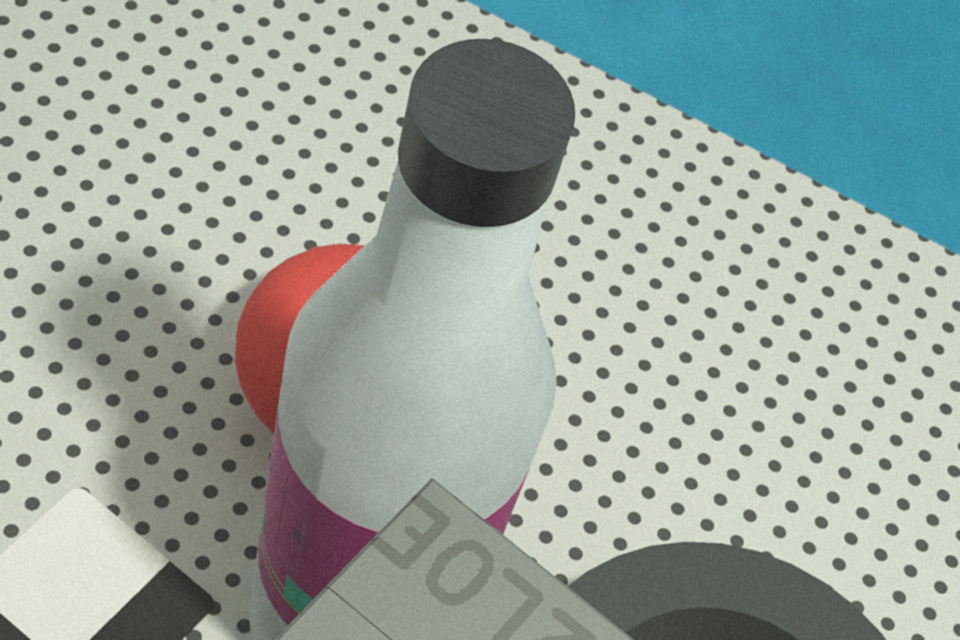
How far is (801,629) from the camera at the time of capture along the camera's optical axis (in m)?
0.49

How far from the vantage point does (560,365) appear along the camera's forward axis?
1.894 ft

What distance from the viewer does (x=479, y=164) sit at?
1.055ft

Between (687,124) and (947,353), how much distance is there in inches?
4.63

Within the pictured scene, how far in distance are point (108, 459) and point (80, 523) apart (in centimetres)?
2.2

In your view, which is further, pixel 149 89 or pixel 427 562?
pixel 149 89

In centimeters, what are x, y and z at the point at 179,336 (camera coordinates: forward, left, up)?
(56.1, 9.1, -0.5)

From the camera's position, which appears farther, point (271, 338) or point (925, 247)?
point (925, 247)

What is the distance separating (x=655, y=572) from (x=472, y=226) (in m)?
0.18

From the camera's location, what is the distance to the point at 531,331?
38.3 cm

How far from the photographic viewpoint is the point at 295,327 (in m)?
0.40

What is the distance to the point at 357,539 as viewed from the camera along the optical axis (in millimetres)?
415

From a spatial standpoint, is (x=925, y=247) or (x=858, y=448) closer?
(x=858, y=448)

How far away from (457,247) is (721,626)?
195 mm

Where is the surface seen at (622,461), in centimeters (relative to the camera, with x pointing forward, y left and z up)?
(56.3, -4.3, -4.3)

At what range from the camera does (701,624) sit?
0.50m

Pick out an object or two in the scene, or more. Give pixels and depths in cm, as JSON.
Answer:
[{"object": "bottle", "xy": [422, 331], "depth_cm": 36.5}]

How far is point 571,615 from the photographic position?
1.019ft
